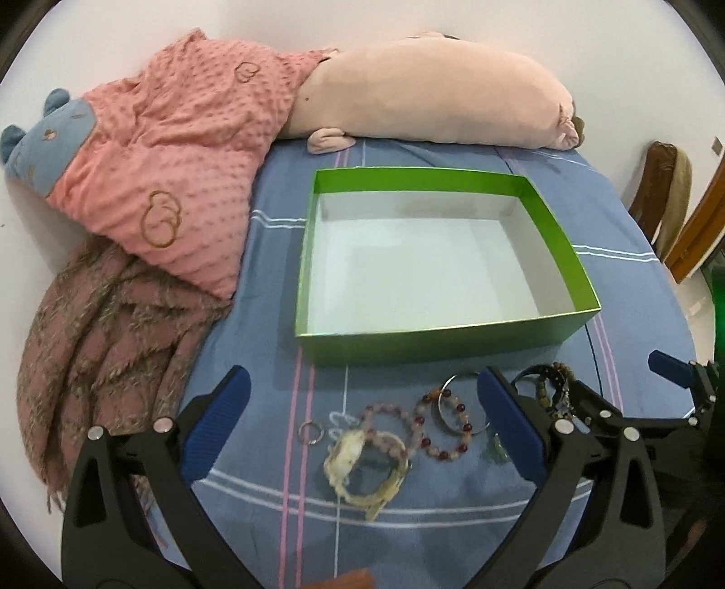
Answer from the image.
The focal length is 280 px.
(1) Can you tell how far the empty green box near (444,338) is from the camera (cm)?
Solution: 20.5
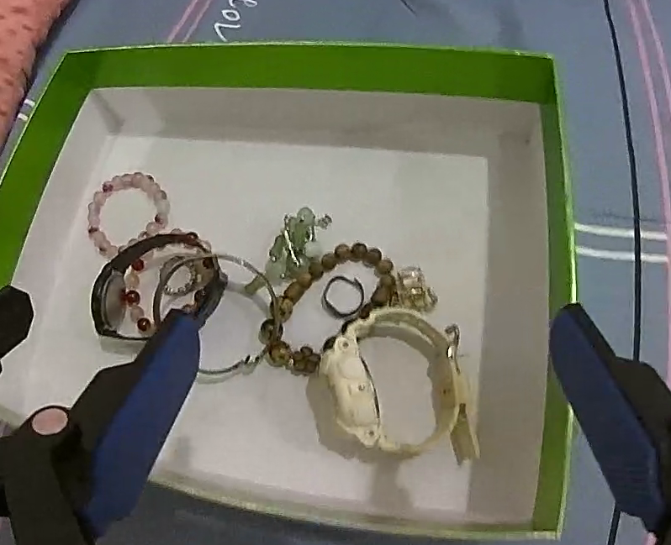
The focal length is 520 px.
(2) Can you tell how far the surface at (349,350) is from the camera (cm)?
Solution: 21.4
